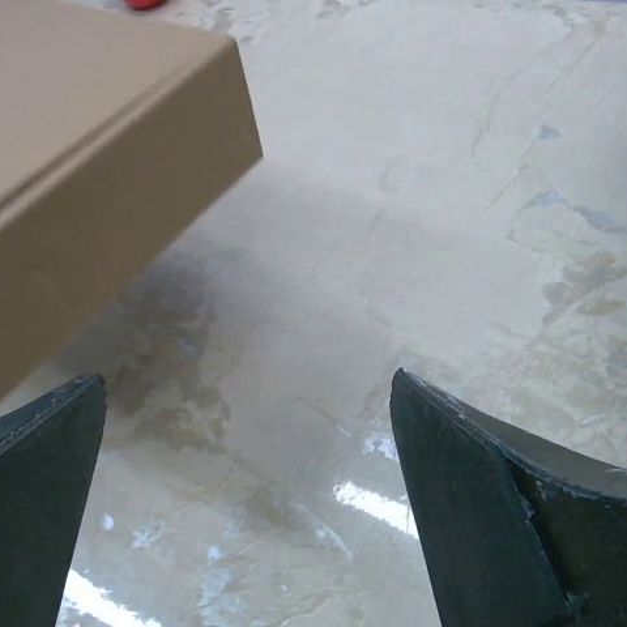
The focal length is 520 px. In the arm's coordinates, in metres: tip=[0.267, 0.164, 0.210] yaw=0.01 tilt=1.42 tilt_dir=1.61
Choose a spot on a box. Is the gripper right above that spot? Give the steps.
Box: pixel (17, 170)
Going straight down, the gripper lands at: (317, 513)
Gap right in the picture ≈ -0.078 m
Gap up in the picture ≈ 0.079 m
Picture right, in the arm's axes = (cos(yaw), sin(yaw)) = (cos(0.01), sin(0.01)) = (1.000, 0.010)
Picture up, in the arm's axes = (-sin(yaw), cos(yaw)) = (-0.010, 1.000)
Move = gap right * picture right + gap up * picture up = -0.078 * (1.000, 0.010) + 0.079 * (-0.010, 1.000) = (-0.079, 0.078) m
New position = tip + move = (0.267, 0.164) + (-0.079, 0.078) = (0.188, 0.242) m
Distance to move = sqrt((-0.079)^2 + 0.078^2) = 0.111 m
Lined up (within 0.02 m)? 0.111 >= 0.02, so no
